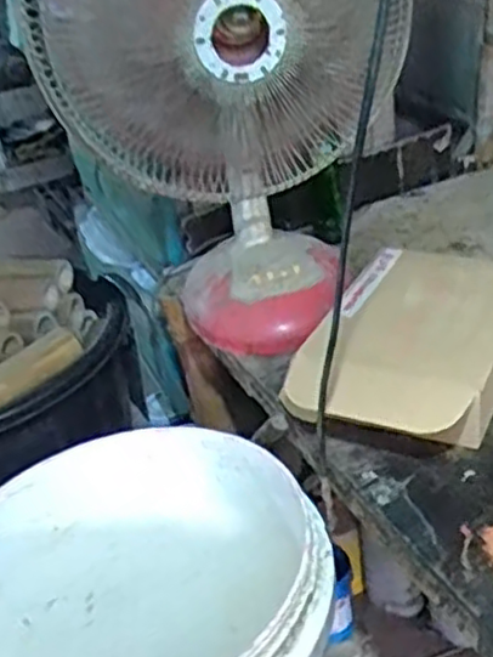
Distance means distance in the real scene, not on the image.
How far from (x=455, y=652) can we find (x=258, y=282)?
0.65 metres

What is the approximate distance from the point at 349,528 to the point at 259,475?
0.39 m

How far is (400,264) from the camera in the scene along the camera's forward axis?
1005 millimetres

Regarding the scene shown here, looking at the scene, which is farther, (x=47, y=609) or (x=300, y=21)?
(x=47, y=609)

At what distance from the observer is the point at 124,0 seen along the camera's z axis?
0.72 metres

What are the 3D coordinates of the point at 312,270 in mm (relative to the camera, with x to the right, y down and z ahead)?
(86, -74, 1045)

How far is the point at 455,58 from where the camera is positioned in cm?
168.3

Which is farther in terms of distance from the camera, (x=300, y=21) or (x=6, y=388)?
(x=6, y=388)

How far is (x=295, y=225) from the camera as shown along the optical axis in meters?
1.27

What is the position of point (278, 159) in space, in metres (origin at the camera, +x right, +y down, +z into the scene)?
(0.039, -0.200, 0.974)

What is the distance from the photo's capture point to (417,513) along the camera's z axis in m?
0.75

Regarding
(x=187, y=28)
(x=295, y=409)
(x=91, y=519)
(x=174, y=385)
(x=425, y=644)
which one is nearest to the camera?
(x=187, y=28)

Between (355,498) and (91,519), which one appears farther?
(91,519)

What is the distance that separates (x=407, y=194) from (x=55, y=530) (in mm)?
761

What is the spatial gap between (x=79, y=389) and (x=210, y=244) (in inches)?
11.01

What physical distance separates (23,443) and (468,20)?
117.7 centimetres

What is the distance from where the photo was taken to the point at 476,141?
4.554 feet

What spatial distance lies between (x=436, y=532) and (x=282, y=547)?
1.010ft

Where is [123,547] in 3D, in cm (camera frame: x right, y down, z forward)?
(-15.5, 28.0, 105.9)

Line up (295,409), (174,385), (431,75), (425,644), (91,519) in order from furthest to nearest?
1. (431,75)
2. (174,385)
3. (425,644)
4. (91,519)
5. (295,409)

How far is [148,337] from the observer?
134.5 cm

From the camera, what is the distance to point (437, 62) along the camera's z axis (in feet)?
5.54

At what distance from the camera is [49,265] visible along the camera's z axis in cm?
128.0
